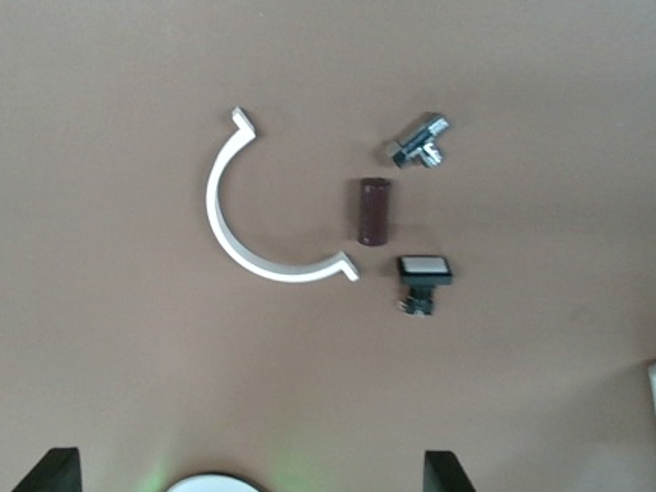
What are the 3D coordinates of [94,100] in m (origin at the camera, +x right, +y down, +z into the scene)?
(-0.214, -0.134, 0.527)

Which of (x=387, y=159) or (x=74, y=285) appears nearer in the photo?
(x=387, y=159)

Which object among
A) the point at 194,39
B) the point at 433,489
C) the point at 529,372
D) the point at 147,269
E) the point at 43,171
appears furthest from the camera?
the point at 529,372

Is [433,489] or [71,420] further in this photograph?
[71,420]

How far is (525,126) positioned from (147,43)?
35.1 centimetres

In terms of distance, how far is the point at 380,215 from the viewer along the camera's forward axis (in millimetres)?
559

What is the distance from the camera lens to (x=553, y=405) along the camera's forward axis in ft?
2.24

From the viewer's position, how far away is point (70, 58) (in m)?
0.51

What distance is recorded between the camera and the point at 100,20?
501 millimetres

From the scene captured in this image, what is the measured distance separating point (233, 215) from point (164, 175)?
0.252 ft

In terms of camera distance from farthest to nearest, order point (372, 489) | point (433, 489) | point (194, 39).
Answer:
1. point (372, 489)
2. point (194, 39)
3. point (433, 489)

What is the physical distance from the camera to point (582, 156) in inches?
22.48

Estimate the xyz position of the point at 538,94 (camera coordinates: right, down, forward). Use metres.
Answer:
(0.190, -0.137, 0.547)

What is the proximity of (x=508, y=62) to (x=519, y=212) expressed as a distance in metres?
0.14

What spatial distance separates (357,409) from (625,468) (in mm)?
341

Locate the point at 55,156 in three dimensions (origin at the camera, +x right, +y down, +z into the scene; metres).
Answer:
(-0.261, -0.086, 0.544)

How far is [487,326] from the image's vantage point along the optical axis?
2.094 feet

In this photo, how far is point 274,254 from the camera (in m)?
0.59

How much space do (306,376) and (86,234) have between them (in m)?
0.28

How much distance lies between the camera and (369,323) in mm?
630

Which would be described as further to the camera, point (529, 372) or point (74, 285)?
point (529, 372)

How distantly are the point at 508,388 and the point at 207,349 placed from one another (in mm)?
341

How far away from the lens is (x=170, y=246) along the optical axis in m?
0.58
